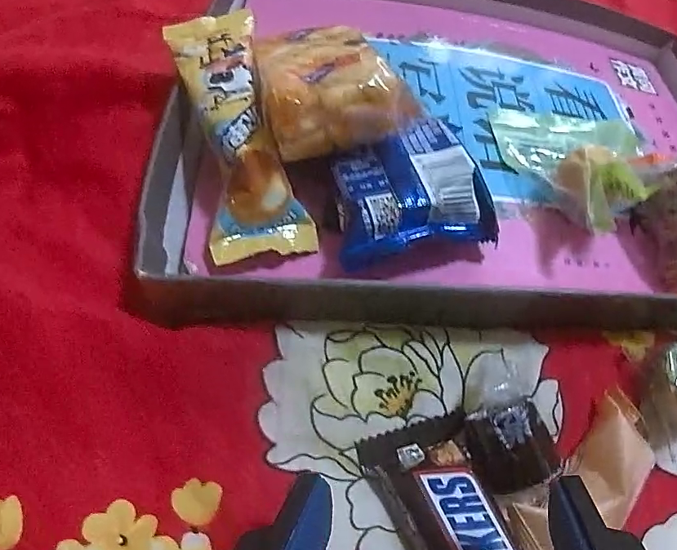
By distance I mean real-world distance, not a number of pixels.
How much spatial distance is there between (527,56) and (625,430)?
0.226 metres

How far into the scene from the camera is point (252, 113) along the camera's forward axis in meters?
0.176

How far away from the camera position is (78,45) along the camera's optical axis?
0.224 meters

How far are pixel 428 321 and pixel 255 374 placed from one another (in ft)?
0.199

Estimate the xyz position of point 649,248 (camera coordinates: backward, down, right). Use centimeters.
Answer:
(-20.6, -1.7, 14.5)

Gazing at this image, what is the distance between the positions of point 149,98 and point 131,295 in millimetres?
98

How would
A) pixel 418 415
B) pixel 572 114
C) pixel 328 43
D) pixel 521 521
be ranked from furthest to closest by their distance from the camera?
pixel 572 114 → pixel 328 43 → pixel 418 415 → pixel 521 521

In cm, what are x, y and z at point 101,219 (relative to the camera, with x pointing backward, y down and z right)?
(-18.9, -2.5, -9.7)

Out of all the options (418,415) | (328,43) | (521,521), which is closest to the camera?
(521,521)

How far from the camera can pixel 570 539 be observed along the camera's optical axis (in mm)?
83

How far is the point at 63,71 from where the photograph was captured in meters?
0.210

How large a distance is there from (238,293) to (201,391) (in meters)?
0.034

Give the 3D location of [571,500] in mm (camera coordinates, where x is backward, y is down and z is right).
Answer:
(-90, 47, 48)

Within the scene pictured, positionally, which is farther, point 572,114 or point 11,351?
point 572,114

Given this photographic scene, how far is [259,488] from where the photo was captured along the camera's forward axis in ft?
0.477

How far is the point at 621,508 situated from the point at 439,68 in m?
0.227

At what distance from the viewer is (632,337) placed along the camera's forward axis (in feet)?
0.592

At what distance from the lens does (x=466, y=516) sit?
137mm

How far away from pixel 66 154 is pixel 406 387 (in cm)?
18.1

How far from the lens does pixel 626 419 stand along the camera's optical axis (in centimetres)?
15.7

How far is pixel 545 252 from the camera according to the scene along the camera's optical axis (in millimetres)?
198

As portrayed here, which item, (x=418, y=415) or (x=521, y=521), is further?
(x=418, y=415)
